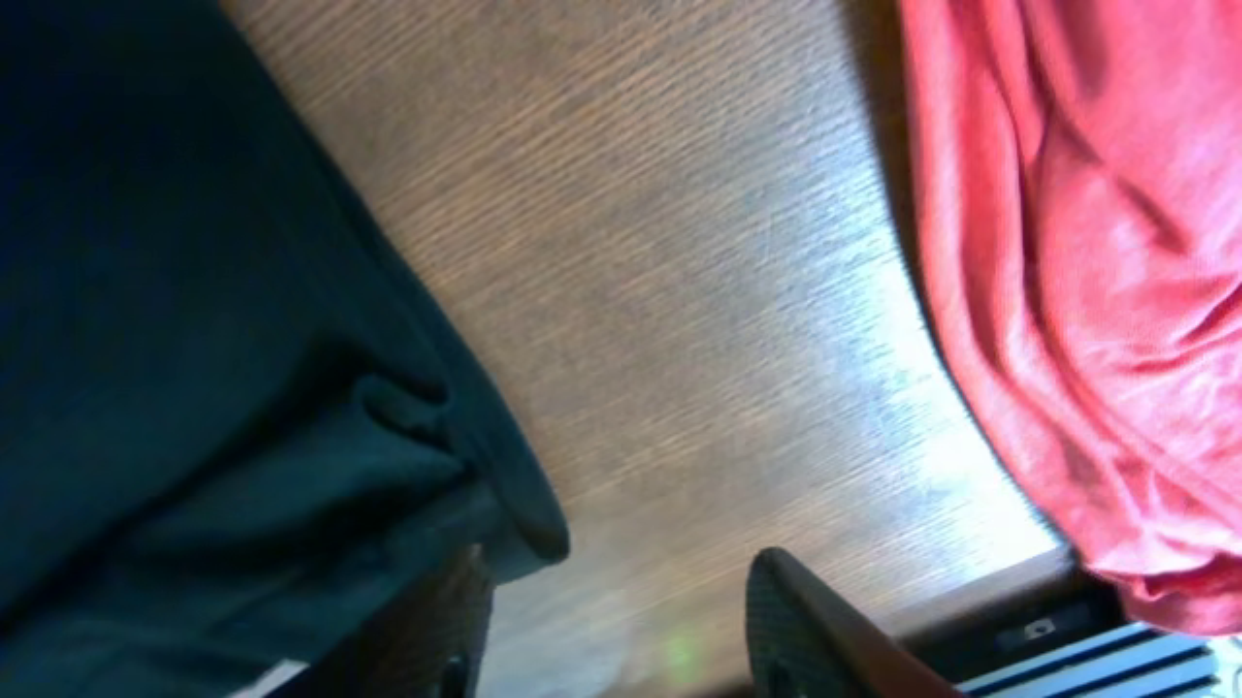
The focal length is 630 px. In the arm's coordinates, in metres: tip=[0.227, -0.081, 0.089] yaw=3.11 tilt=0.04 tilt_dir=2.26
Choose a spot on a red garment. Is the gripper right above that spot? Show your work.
Red garment: pixel (1076, 95)
Where the gripper would land: (607, 316)
Error right in the image ≈ 0.101 m
Error up in the image ≈ 0.062 m
Image right, in the arm's axes = (cos(yaw), sin(yaw)) = (cos(3.11), sin(3.11)) = (-1.000, 0.032)
Image up, in the arm's axes = (-sin(yaw), cos(yaw)) = (-0.032, -1.000)
Move = error right × image right + error up × image up = 0.101 × (-1.000, 0.032) + 0.062 × (-0.032, -1.000) = (-0.103, -0.059) m
New position = tip + move = (0.227, -0.081) + (-0.103, -0.059) = (0.124, -0.140) m
Length of the move = √((-0.103)² + (-0.059)²) = 0.119 m
Lined up (within 0.02 m)? 0.119 ≥ 0.02, so no
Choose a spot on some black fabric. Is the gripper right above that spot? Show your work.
Black fabric: pixel (264, 448)
Where the gripper would land: (607, 316)
Error right in the image ≈ -0.108 m
Error up in the image ≈ -0.042 m
Image right, in the arm's axes = (cos(yaw), sin(yaw)) = (cos(3.11), sin(3.11)) = (-1.000, 0.032)
Image up, in the arm's axes = (-sin(yaw), cos(yaw)) = (-0.032, -1.000)
Move = error right × image right + error up × image up = -0.108 × (-1.000, 0.032) + (-0.042) × (-0.032, -1.000) = (0.109, 0.039) m
New position = tip + move = (0.227, -0.081) + (0.109, 0.039) = (0.336, -0.042) m
Length of the move = √(0.109² + 0.039²) = 0.116 m
Lined up (within 0.02 m)? 0.116 ≥ 0.02, so no
